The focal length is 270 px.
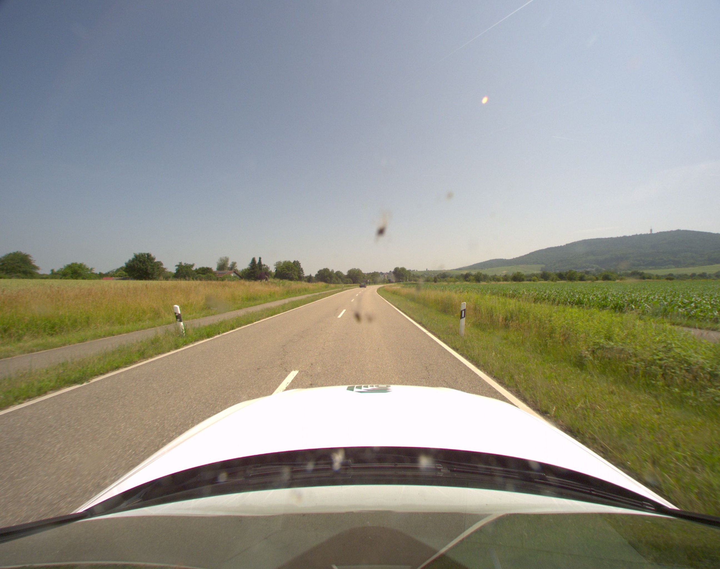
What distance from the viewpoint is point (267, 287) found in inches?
1218

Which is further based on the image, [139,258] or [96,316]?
[139,258]

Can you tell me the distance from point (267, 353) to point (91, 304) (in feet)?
31.2

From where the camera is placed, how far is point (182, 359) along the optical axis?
18.3 feet

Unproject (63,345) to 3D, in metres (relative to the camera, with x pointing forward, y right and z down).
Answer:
(7.97, -8.93, 1.83)

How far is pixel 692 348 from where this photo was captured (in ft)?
13.9

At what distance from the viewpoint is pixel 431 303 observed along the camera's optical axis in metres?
16.6

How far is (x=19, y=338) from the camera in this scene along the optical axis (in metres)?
8.19

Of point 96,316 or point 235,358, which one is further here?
point 96,316

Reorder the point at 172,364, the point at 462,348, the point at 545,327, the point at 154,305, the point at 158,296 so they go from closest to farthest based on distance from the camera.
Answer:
the point at 172,364 → the point at 462,348 → the point at 545,327 → the point at 154,305 → the point at 158,296

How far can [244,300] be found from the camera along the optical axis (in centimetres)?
2322

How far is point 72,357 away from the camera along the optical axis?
574cm

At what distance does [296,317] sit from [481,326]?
782cm

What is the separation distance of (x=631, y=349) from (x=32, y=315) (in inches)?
626

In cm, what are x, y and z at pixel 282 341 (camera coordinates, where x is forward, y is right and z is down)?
(723, -220, 154)

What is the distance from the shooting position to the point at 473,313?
10.9 metres

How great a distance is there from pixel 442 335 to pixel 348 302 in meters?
15.6

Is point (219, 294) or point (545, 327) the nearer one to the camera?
point (545, 327)

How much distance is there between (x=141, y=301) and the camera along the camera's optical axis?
12728mm

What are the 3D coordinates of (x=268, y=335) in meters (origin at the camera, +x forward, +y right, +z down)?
(8.21, -2.95, 1.57)

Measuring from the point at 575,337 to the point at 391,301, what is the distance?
17.5m

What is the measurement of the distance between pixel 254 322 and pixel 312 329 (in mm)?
3189

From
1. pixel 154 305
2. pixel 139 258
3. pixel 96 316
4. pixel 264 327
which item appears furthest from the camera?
pixel 139 258
